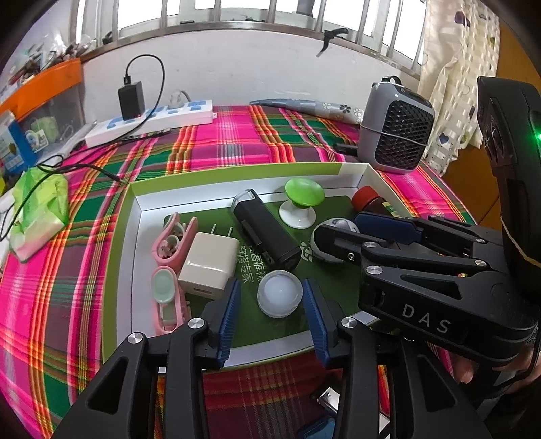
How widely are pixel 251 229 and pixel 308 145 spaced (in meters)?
0.183

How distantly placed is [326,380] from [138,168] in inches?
11.15

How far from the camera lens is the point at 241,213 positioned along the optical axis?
0.499 feet

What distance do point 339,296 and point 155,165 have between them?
0.240 metres

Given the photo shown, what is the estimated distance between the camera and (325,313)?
84mm

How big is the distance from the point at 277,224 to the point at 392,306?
93mm

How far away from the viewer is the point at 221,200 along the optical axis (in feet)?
0.609

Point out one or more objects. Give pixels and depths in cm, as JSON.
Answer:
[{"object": "translucent round cap", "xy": [280, 293], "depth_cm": 11.8}]

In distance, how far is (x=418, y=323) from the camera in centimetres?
5.4

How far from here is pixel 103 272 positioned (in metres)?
0.128

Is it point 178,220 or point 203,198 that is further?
point 203,198

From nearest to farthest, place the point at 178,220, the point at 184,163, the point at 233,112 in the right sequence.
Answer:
the point at 178,220
the point at 184,163
the point at 233,112

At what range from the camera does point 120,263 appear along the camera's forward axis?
0.113 m

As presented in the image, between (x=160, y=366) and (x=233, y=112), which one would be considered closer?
(x=160, y=366)

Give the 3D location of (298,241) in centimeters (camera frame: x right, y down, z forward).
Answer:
(2.4, 0.9, 16.8)

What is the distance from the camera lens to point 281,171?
0.183 m

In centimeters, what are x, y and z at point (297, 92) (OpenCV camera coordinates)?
(8.0, -39.8, 50.3)

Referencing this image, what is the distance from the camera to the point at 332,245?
0.419 ft
